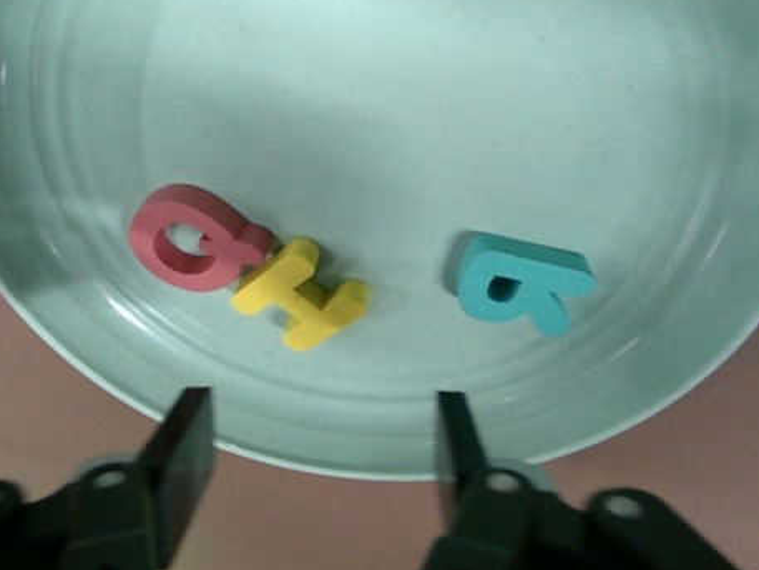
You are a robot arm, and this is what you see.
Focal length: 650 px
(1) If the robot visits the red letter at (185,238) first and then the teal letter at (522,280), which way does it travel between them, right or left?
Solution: Right
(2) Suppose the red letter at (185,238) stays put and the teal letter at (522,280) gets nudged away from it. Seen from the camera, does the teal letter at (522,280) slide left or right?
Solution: Right
